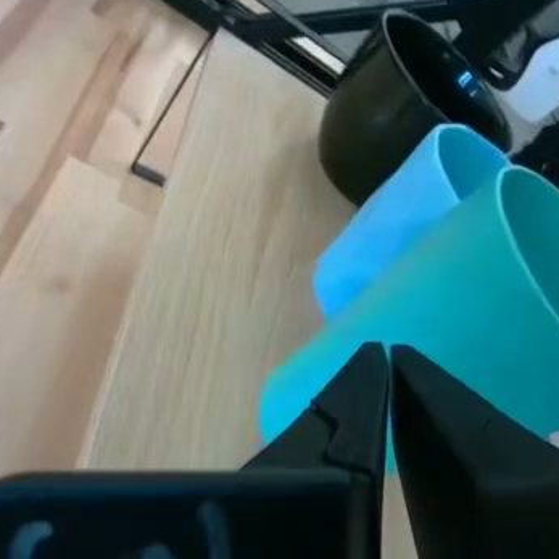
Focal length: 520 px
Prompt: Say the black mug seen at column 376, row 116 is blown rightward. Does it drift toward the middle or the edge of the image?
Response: The edge.

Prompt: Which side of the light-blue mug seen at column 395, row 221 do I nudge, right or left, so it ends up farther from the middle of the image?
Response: Left.

